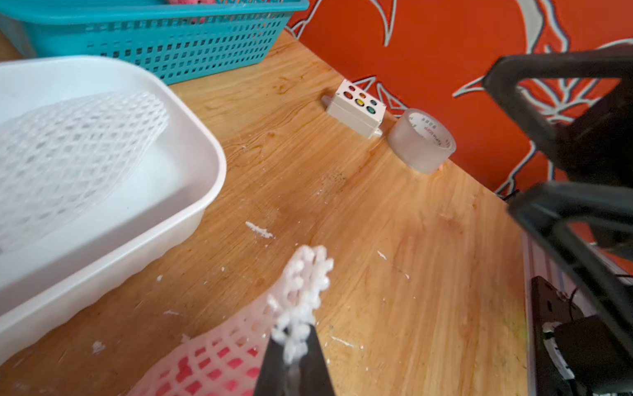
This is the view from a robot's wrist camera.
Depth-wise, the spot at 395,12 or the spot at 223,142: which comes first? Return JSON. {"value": "spot at 223,142"}
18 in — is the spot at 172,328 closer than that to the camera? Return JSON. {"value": true}
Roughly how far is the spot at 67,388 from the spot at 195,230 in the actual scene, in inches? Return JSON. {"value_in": 4.6}
